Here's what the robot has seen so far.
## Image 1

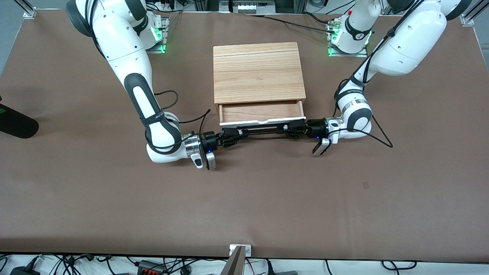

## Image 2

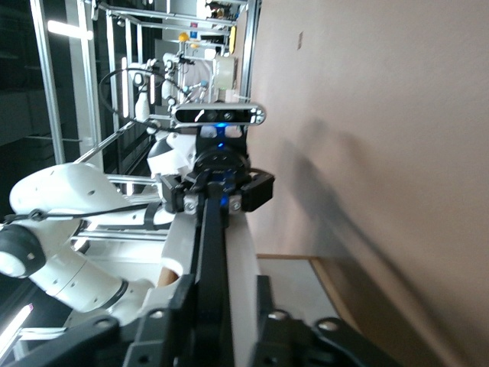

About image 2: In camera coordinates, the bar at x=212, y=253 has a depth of 0.18 m.
